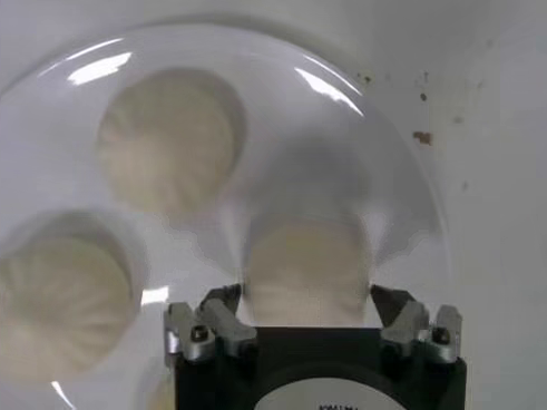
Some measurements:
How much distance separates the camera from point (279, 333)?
15.3 cm
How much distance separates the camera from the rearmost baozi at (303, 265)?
23.1 cm
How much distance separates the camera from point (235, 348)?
14.0 cm
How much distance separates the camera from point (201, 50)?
22.8 cm
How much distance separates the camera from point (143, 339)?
23.9 cm
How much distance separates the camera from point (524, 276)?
26.9 cm
